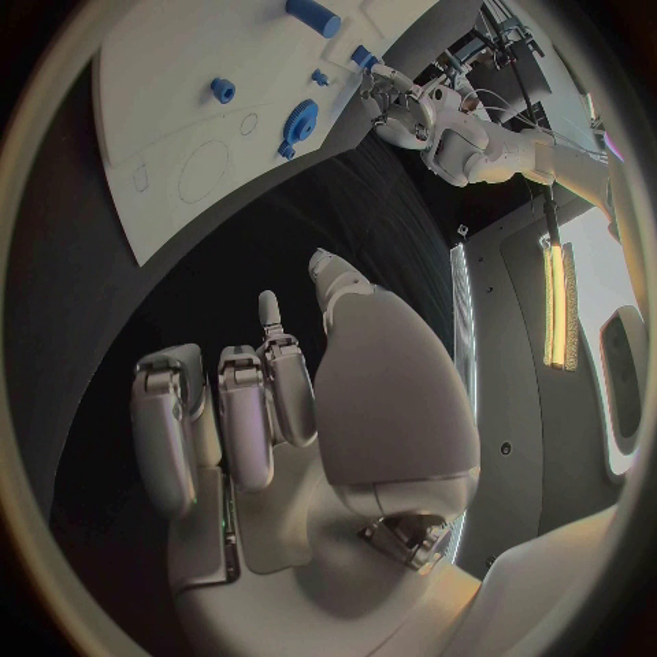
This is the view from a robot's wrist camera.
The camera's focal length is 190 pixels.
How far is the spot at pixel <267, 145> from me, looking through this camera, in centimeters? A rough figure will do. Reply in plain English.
The spot at pixel <267, 145> is at a depth of 20cm.

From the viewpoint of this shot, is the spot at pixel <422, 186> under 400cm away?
yes

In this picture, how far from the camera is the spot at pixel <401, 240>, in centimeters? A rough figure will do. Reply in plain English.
The camera sees the spot at pixel <401, 240> at a depth of 137cm.

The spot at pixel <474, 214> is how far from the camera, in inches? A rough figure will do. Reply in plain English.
In camera coordinates, the spot at pixel <474, 214> has a depth of 80in.

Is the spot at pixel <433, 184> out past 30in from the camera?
yes

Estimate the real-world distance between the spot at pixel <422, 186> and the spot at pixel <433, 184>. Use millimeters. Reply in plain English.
The Euclidean distance from the spot at pixel <422, 186> to the spot at pixel <433, 184> measures 170mm.

